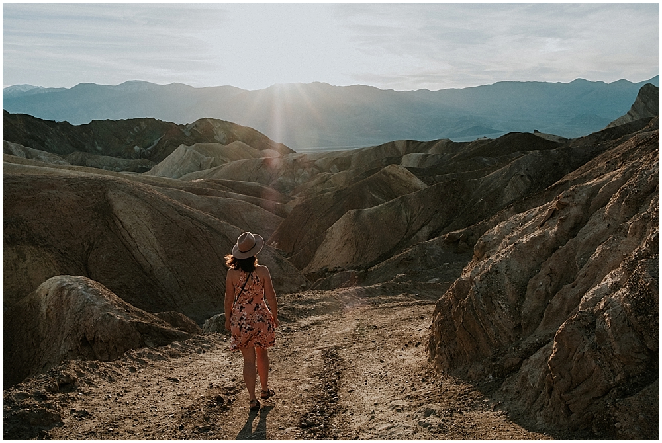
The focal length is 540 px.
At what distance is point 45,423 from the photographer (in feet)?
19.0

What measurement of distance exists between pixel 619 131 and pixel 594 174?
28401 mm

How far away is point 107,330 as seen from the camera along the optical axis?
39.9 feet

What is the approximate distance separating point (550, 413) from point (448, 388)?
1570 mm

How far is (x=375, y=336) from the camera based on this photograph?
10.4 metres

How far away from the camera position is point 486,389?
20.0 ft

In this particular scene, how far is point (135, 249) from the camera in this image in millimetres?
23328

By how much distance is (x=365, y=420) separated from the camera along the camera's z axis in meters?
5.76

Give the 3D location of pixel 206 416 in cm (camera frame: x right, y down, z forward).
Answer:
(-137, 215, 595)

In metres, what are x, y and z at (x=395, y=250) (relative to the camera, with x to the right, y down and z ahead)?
(3.37, 1.50, 28.31)

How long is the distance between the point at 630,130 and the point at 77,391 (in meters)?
42.7

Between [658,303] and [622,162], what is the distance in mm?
9771

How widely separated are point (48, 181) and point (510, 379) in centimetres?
2381

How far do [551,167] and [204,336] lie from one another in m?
24.2

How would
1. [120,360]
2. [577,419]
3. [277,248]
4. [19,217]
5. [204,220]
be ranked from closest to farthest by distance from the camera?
1. [577,419]
2. [120,360]
3. [19,217]
4. [204,220]
5. [277,248]

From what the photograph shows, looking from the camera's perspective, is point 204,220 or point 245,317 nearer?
point 245,317

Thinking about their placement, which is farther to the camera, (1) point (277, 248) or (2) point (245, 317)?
(1) point (277, 248)

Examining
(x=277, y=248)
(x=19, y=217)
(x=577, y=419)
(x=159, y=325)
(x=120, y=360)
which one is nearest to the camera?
(x=577, y=419)

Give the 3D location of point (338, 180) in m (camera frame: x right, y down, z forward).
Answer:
(0.78, -4.26, 55.84)

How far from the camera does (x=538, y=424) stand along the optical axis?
5.03 m

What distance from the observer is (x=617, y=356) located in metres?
4.84

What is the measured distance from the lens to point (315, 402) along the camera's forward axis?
6.32 m

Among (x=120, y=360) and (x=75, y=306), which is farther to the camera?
(x=75, y=306)
